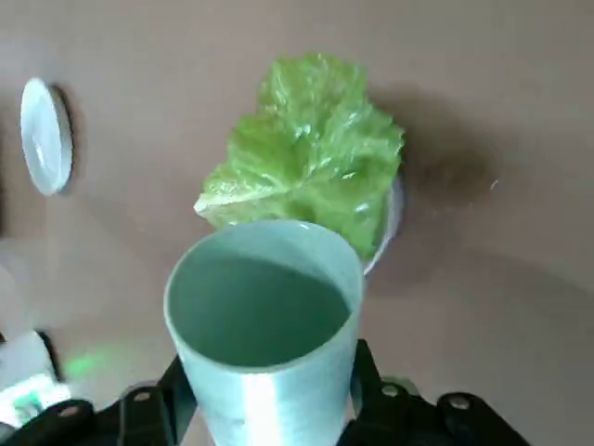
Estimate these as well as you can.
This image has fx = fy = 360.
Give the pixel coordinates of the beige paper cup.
This photo doesn't show any beige paper cup.
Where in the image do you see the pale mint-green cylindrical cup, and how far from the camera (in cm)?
265,320, 15.8 cm
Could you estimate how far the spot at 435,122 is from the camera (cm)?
~22.5 cm
